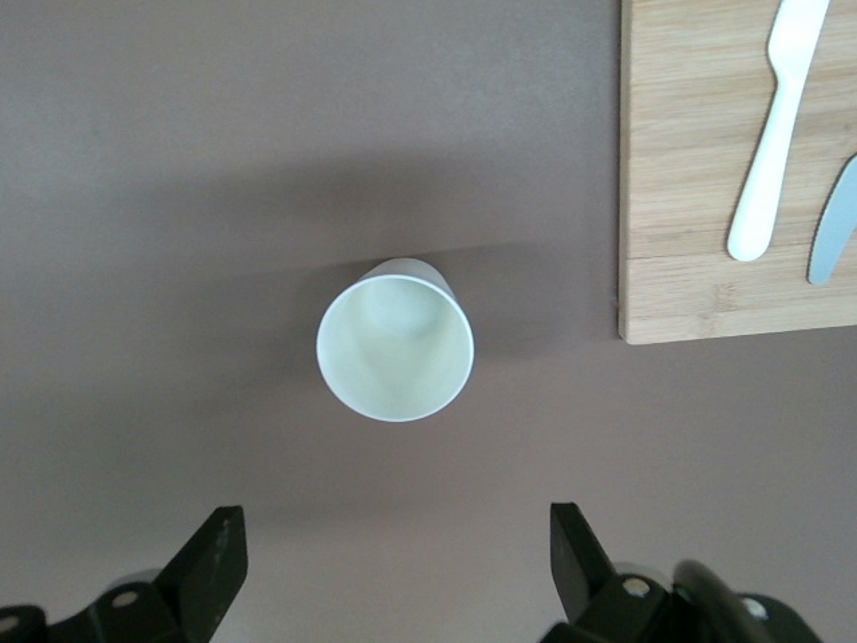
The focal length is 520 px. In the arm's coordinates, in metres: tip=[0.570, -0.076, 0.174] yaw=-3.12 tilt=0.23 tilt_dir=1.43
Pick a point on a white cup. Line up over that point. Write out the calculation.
White cup: pixel (394, 347)
Spot straight below the gripper: (420, 331)
Offset right in the image ≈ -0.015 m
Offset up in the image ≈ -0.008 m
Image right, in the arm's axes = (cos(yaw), sin(yaw)) = (cos(-3.12), sin(-3.12)) = (-1.000, -0.022)
Image up, in the arm's axes = (-sin(yaw), cos(yaw)) = (0.022, -1.000)
Move = offset right × image right + offset up × image up = -0.015 × (-1.000, -0.022) + (-0.008) × (0.022, -1.000) = (0.015, 0.008) m
Goal = tip + move = (0.570, -0.076) + (0.015, 0.008) = (0.585, -0.068) m
Distance to move = √(0.015² + 0.008²) = 0.017 m
Lined up already (within 0.02 m)? 0.017 < 0.02, so yes
